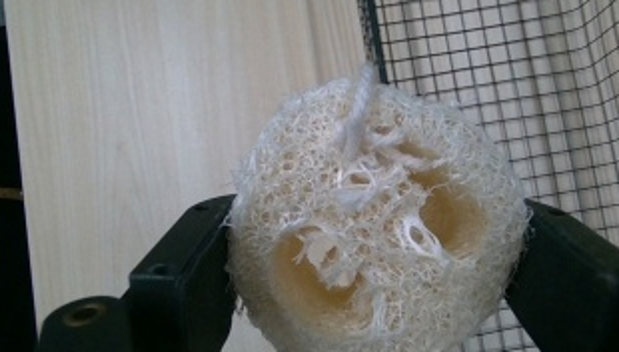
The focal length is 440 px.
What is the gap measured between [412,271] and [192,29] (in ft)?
0.902

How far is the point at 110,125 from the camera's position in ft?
0.991

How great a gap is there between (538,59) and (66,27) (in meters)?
0.323

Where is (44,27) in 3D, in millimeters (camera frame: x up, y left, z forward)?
(104, 185, 315)

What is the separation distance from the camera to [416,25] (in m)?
0.292

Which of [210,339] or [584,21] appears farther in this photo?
[584,21]

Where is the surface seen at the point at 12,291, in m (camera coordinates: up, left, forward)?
(-0.102, 0.261, 0.389)

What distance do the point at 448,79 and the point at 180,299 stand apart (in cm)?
25.9

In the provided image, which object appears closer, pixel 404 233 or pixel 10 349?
pixel 404 233

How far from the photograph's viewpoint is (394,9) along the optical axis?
0.967 feet

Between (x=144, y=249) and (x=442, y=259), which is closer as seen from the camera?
(x=442, y=259)

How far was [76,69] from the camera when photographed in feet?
1.015

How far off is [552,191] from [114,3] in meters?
0.322

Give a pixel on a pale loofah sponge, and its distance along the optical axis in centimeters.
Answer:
(376,225), 7.8 centimeters

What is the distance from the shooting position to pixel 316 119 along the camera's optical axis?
8.2 cm

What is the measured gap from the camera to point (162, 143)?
0.297 metres

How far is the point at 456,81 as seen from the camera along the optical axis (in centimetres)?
28.5

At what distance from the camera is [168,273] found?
6.8cm
